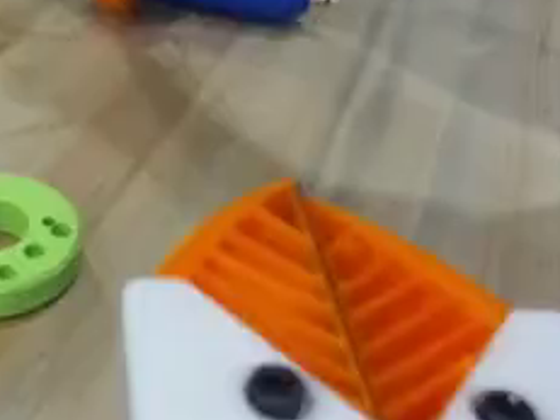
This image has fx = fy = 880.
1. Depth of the surface at (x=376, y=137) from the viewer?
a) 33 cm
b) 55 cm
c) 20 cm
d) 12 cm
b
2. Are the camera and the surface at (x=30, y=404) separated by more than 70 cm?
a) Yes
b) No
b
3. What depth would a depth sensor at the camera report for the surface at (x=64, y=195)?
a) 19 cm
b) 30 cm
c) 71 cm
d) 46 cm
d
4. Estimate the camera's range to the surface at (x=44, y=173).
a) 47 cm
b) 101 cm
a
5. Give an estimate of the distance between the surface at (x=30, y=404) and the surface at (x=376, y=137).
a) 128 cm
b) 60 cm
c) 13 cm
d) 28 cm
d
6. Say whether the surface at (x=258, y=159) is located less than 90 cm from the camera that shot this.
a) Yes
b) No
a
7. Of the surface at (x=200, y=93) and the surface at (x=231, y=195), which lies nearer to the camera?
a) the surface at (x=200, y=93)
b) the surface at (x=231, y=195)
b
